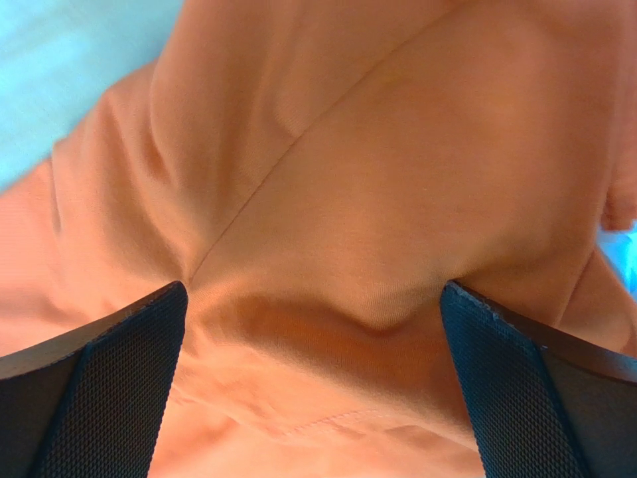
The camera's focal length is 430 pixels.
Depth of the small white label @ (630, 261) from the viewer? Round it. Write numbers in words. twelve centimetres
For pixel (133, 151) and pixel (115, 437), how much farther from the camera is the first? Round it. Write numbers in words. five centimetres
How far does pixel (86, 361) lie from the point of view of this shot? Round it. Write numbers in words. nine centimetres
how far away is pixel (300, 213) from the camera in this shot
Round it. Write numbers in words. fourteen centimetres
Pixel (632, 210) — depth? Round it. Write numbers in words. twelve centimetres
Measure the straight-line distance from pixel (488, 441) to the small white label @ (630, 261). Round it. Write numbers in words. seven centimetres
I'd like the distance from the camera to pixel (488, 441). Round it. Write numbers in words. eleven centimetres
